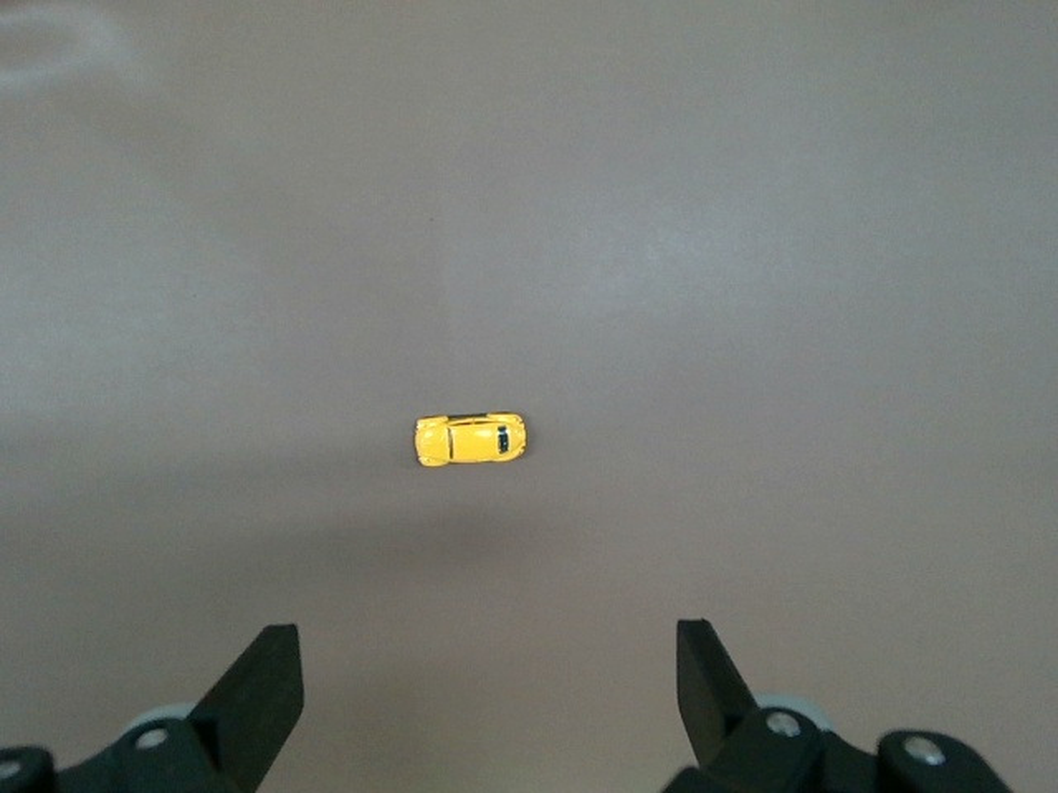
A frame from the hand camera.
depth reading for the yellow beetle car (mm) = 594
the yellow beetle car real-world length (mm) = 102
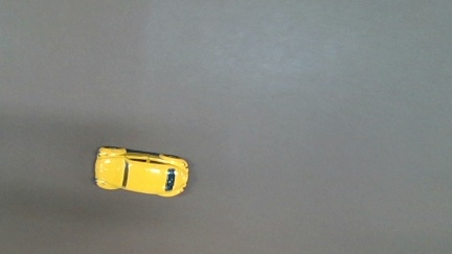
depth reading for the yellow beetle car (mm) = 433
